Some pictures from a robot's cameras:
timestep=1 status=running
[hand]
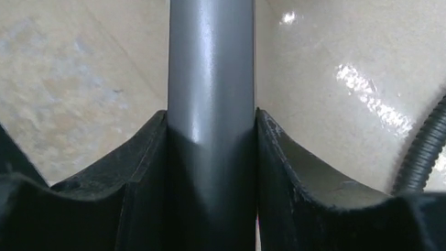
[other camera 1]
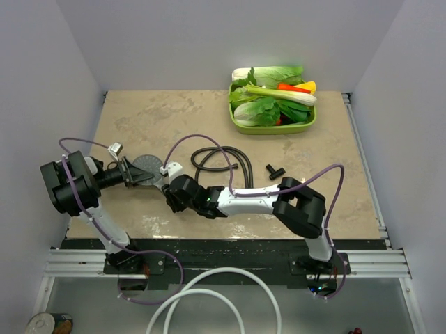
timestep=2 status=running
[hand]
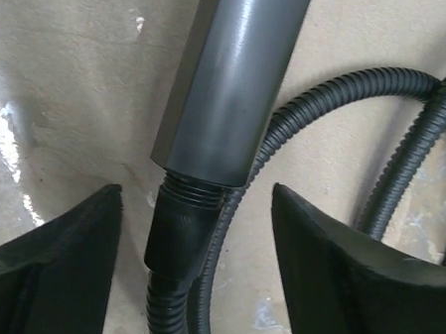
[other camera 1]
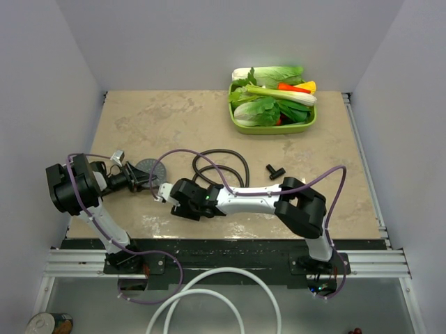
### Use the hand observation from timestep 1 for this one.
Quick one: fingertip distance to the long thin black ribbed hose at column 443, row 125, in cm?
Something like 12.0 cm.

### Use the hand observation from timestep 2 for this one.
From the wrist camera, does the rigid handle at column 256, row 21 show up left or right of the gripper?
My answer: right.

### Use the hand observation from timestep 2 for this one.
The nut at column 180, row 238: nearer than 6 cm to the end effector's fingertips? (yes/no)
Yes.

